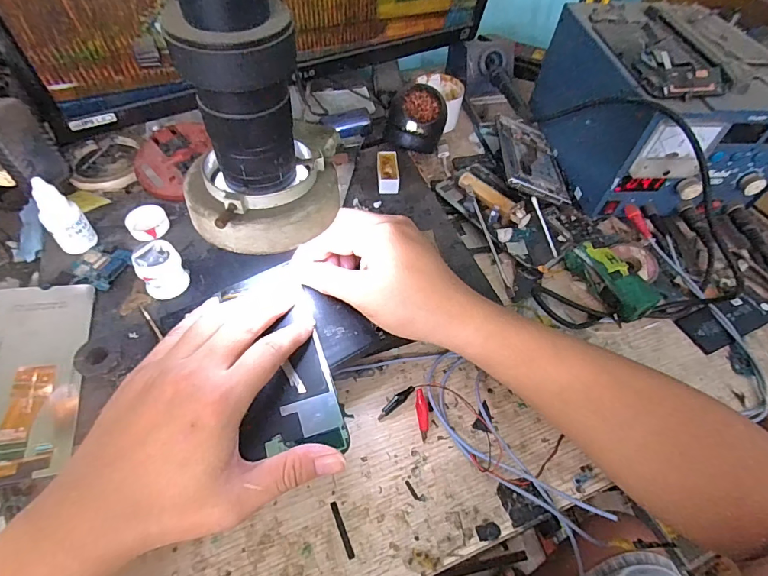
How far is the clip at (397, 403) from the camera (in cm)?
34.3
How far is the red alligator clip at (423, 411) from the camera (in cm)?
33.7
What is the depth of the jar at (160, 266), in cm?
36.0
